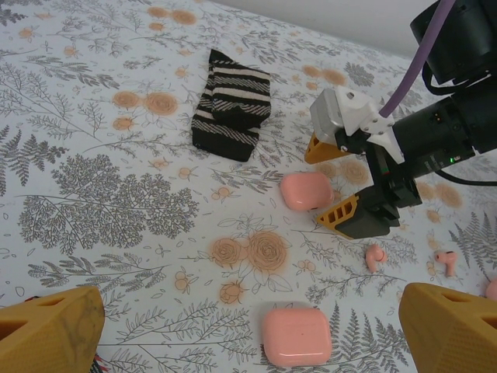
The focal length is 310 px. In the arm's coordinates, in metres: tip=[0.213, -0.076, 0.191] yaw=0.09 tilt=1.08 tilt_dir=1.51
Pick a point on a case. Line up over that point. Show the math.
Case: at (305, 190)
Where the gripper would land: (189, 361)
Offset right in the image: about 0.107 m
Offset up in the image: about 0.165 m
Image right, in the arm's axes = (cos(yaw), sin(yaw)) = (cos(0.09), sin(0.09)) = (0.996, 0.090)
Image up, in the arm's axes = (-sin(yaw), cos(yaw)) = (-0.090, 0.996)
Move = offset right * image right + offset up * image up = 0.107 * (0.996, 0.090) + 0.165 * (-0.090, 0.996) = (0.092, 0.174) m
Goal = tip + move = (0.213, -0.076) + (0.092, 0.174) = (0.305, 0.098) m
Distance to move = sqrt(0.092^2 + 0.174^2) = 0.197 m
Lined up before moving (within 0.02 m)? 0.197 >= 0.02, so no
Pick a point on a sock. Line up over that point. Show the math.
Sock: at (233, 103)
Where the gripper would land: (189, 361)
Offset right in the image: about 0.024 m
Offset up in the image: about 0.292 m
Image right, in the arm's axes = (cos(yaw), sin(yaw)) = (cos(0.09), sin(0.09)) = (0.996, 0.090)
Image up, in the arm's axes = (-sin(yaw), cos(yaw)) = (-0.090, 0.996)
Move = offset right * image right + offset up * image up = 0.024 * (0.996, 0.090) + 0.292 * (-0.090, 0.996) = (-0.002, 0.293) m
Goal = tip + move = (0.213, -0.076) + (-0.002, 0.293) = (0.211, 0.217) m
Distance to move = sqrt((-0.002)^2 + 0.293^2) = 0.293 m
Lined up before moving (within 0.02 m)? 0.293 >= 0.02, so no
